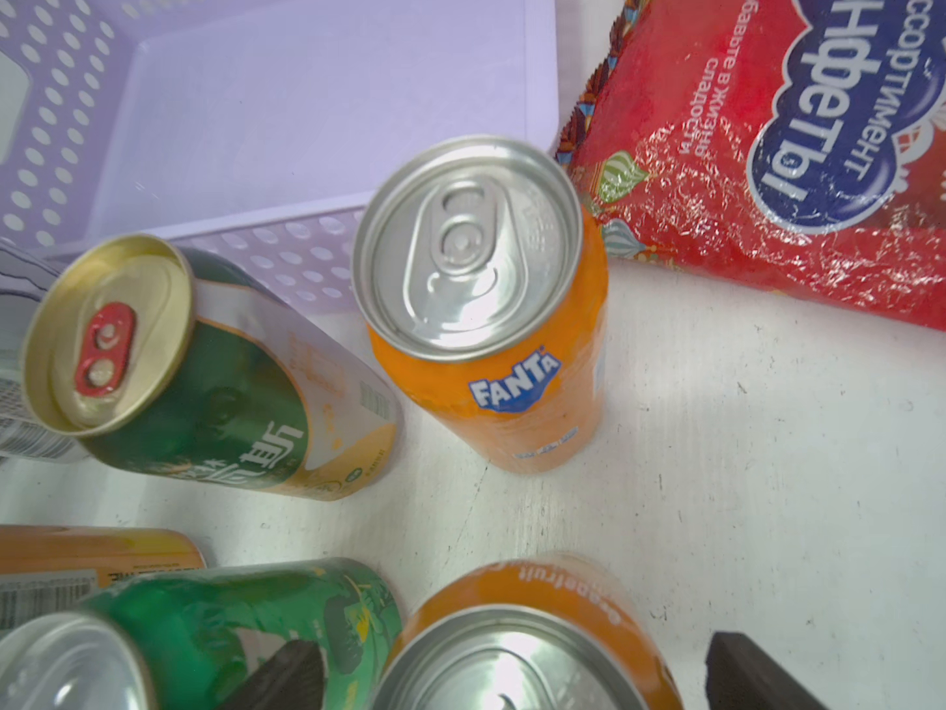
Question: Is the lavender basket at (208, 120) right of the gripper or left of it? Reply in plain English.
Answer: Relative to my fingers, the lavender basket at (208, 120) is on my left.

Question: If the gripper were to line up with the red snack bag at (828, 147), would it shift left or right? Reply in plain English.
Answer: From the hand's current position, the red snack bag at (828, 147) is to the right.

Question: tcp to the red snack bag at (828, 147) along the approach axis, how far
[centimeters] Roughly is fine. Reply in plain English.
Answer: The forward offset of the red snack bag at (828, 147) from the gripper's fingertips along the gripper's axis is 13 cm.

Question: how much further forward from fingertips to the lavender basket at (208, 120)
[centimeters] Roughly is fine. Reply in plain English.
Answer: The remaining forward travel before the fingers are even with the lavender basket at (208, 120) is 28 cm.

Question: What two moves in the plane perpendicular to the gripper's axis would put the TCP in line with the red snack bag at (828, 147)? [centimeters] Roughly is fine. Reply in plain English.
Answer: To line the gripper up with the red snack bag at (828, 147) in its own frame, it should move 13 cm right and 10 cm up.

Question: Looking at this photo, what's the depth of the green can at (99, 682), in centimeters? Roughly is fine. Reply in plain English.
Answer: The scene depth at the green can at (99, 682) is 9 cm.

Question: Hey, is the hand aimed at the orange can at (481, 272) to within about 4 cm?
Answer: no

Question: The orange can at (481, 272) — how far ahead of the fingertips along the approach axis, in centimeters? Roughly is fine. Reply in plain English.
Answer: For the fingertips to be even with the orange can at (481, 272), the arm must advance 4 cm.

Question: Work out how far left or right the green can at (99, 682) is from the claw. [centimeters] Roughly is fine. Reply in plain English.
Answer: The horizontal offset in the image from the tool tip to the green can at (99, 682) is 8 cm left.

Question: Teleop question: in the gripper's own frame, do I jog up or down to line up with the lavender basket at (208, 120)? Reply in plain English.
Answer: In gripper coordinates, pointing straight at the lavender basket at (208, 120) requires the gripper to move up.

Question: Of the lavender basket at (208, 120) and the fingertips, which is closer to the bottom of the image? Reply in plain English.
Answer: The fingertips are nearer the bottom of the image than the lavender basket at (208, 120).

